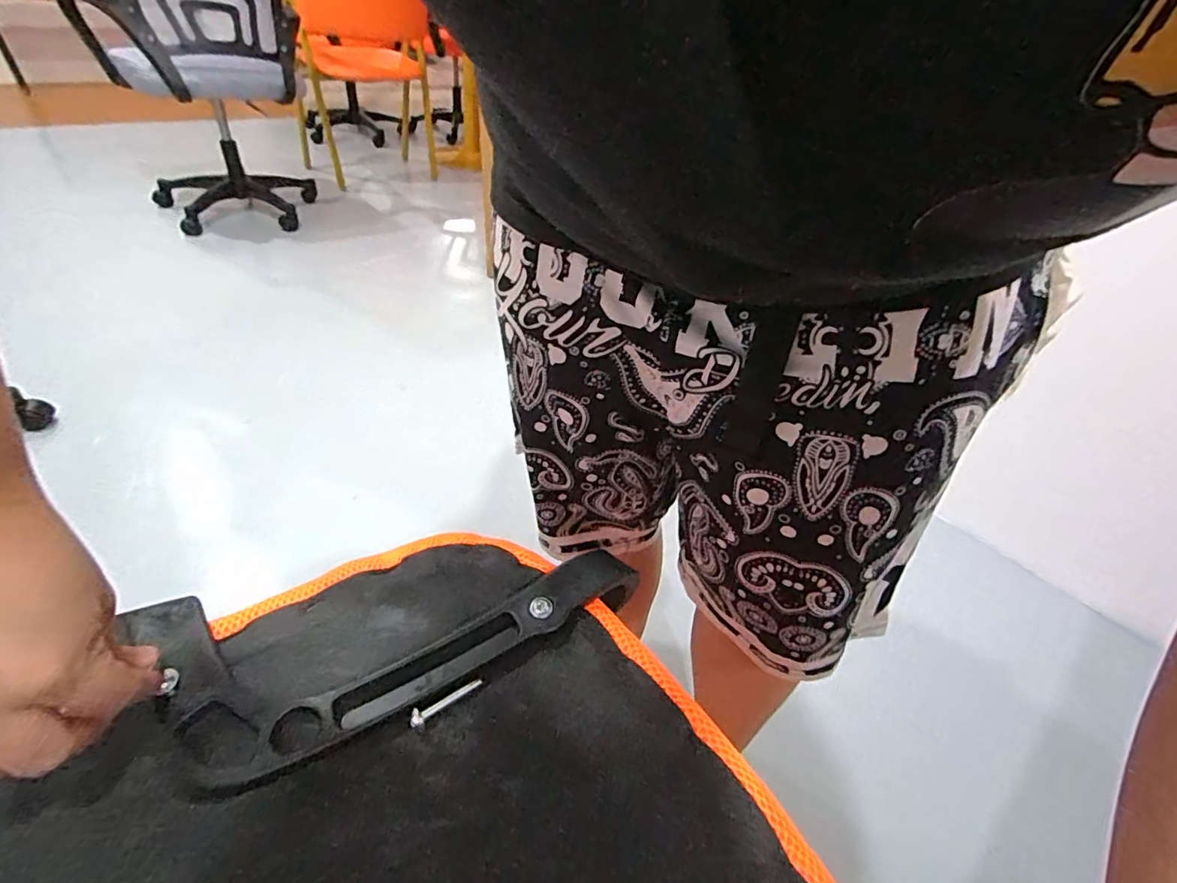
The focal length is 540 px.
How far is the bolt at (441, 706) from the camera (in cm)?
28.4
